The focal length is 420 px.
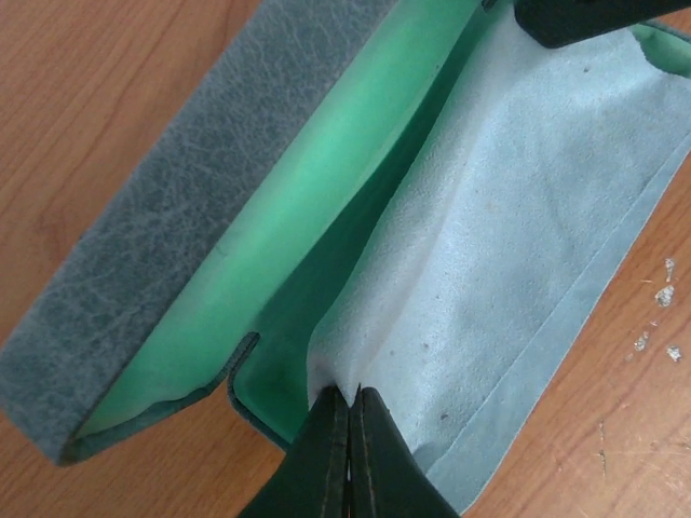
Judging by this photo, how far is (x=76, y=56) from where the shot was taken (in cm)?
16.2

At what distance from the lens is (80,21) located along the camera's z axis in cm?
16.5

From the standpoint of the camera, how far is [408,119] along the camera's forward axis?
0.383 feet

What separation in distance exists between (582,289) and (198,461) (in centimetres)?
12.6

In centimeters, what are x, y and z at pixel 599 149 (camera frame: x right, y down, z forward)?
(7.4, -3.2, 12.0)

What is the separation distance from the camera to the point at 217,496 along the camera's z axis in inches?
5.05

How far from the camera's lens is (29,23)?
0.167 meters

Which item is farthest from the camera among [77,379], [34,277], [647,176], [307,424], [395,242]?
[34,277]

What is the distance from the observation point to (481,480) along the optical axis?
119mm

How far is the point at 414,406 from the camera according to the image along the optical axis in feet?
0.361

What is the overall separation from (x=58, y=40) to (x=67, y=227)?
0.253 feet

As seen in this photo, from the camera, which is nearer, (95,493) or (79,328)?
(79,328)

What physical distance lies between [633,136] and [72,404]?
0.486ft

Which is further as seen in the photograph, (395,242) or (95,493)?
(95,493)

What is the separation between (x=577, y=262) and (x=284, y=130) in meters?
0.097

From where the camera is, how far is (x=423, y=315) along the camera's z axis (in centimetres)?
10.9

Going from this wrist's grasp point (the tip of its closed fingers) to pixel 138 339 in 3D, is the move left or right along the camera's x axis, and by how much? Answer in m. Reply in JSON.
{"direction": "left", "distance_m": 0.028}

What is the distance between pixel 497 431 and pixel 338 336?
5.6cm

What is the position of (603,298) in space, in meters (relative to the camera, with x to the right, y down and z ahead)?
(0.079, 0.012, 0.127)

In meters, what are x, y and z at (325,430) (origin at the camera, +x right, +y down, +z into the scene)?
(-0.003, 0.029, 0.072)

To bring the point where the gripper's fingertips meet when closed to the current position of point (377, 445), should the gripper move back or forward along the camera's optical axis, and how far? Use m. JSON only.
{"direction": "back", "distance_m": 0.028}

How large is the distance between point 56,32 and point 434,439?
0.201 meters

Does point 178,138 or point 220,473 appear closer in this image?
point 178,138

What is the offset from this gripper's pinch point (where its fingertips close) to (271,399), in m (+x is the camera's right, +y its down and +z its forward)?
(-0.021, 0.004, 0.023)

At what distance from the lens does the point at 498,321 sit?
114mm

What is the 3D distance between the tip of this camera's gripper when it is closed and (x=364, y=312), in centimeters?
2.3

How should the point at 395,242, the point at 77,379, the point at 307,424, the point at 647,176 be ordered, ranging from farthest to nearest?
the point at 647,176 → the point at 395,242 → the point at 307,424 → the point at 77,379
